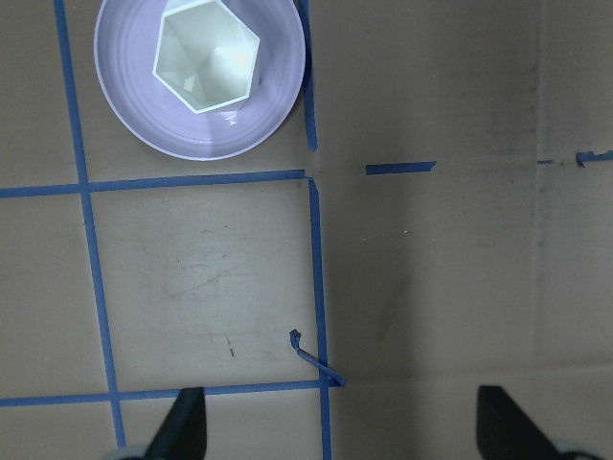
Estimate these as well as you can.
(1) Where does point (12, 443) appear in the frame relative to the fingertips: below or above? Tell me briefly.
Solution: Point (12, 443) appears below the fingertips in the frame.
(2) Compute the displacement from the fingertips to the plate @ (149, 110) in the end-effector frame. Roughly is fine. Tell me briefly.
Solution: Travel 173 mm left, 148 mm up and 303 mm forward.
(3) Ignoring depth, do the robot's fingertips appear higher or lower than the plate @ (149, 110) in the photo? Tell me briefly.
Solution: In the photo, the robot's fingertips appear lower than the plate @ (149, 110).
